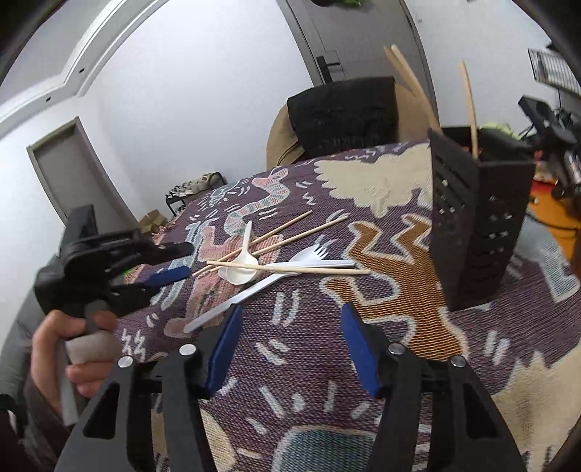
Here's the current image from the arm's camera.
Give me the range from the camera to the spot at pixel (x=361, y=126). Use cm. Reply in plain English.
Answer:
The estimated depth of the spot at pixel (x=361, y=126) from the camera is 47.0 centimetres.
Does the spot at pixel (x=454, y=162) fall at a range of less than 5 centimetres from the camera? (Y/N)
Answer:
N
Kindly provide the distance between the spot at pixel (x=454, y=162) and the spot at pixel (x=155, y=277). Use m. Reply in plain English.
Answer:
The vector from the spot at pixel (x=454, y=162) to the spot at pixel (x=155, y=277) has a length of 0.291 metres.
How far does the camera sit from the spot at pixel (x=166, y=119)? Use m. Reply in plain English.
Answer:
Seen from the camera, the spot at pixel (x=166, y=119) lies at a depth of 1.542 metres.
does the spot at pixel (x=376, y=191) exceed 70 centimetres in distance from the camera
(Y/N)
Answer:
N
